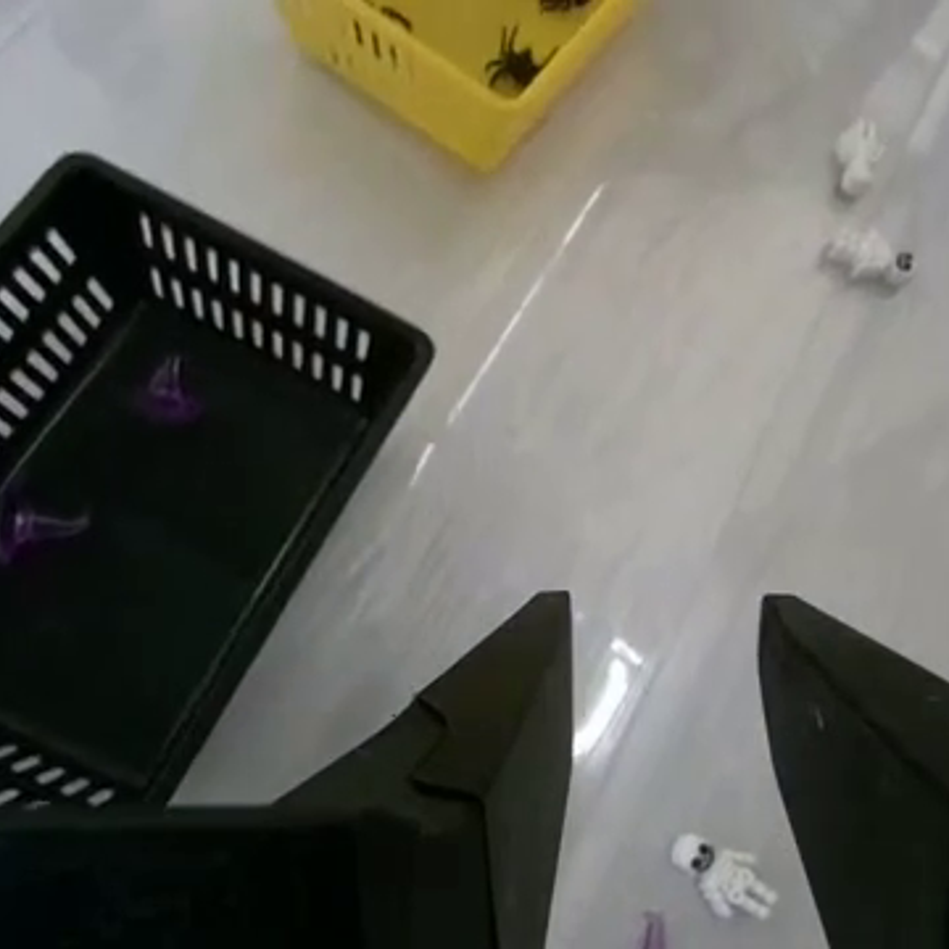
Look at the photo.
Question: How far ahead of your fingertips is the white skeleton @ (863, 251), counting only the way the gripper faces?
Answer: 9.9 inches

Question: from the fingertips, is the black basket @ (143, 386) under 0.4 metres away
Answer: yes

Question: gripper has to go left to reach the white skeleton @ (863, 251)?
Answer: no

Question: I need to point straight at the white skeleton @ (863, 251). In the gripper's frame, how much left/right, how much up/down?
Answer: right 3.8 inches; up 1.0 inches

